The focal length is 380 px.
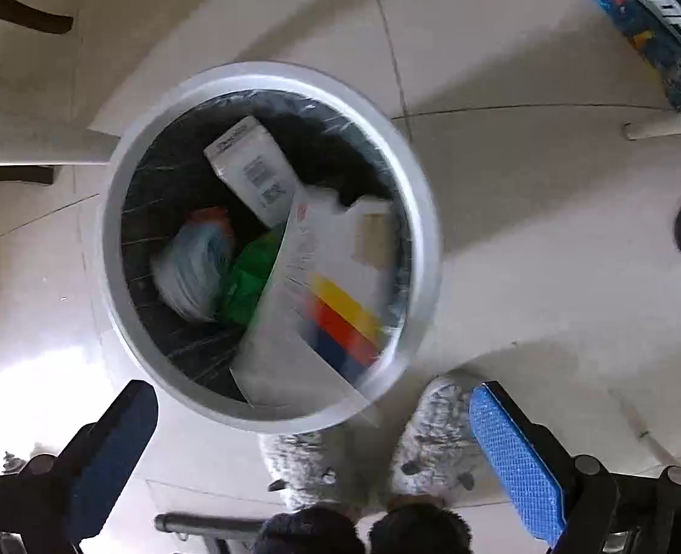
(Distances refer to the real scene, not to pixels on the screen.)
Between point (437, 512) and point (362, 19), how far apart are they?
0.643 m

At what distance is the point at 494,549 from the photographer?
0.511 m

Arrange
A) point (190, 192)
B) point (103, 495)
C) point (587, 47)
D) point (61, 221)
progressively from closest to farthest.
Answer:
point (103, 495), point (190, 192), point (587, 47), point (61, 221)

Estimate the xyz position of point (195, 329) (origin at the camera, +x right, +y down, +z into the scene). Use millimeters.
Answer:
(-124, 45, 304)

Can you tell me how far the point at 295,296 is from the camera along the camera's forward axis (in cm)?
26.2

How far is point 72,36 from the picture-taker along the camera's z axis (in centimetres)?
51.7

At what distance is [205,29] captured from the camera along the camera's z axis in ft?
1.533

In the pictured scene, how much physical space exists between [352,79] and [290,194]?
242 millimetres

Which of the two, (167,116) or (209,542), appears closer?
(167,116)

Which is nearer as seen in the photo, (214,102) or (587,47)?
(214,102)

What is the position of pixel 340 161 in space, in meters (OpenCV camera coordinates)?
(0.001, -0.095, 0.300)

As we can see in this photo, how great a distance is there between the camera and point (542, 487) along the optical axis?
0.227 ft

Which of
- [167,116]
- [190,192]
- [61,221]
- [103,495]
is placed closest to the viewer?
[103,495]

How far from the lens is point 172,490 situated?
630mm

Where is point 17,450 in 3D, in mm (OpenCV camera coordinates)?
(-1060, 585, 798)

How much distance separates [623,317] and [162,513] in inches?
37.70

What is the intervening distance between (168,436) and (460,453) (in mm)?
510

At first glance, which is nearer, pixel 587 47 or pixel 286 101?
pixel 286 101

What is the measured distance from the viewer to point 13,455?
0.800m

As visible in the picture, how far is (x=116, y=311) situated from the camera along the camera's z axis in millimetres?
252

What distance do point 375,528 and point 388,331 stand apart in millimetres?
331

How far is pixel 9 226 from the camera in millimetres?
627

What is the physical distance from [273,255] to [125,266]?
123 millimetres
